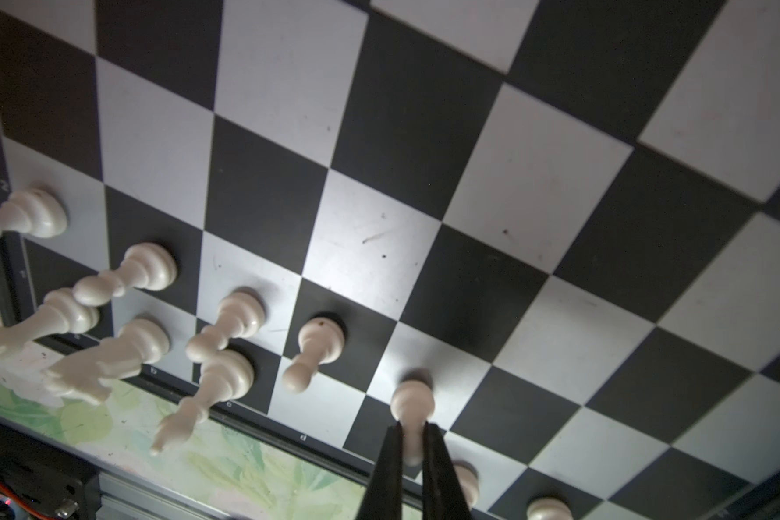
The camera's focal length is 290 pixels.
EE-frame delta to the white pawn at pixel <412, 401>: 1 mm right, 3 mm up and 12 mm forward.
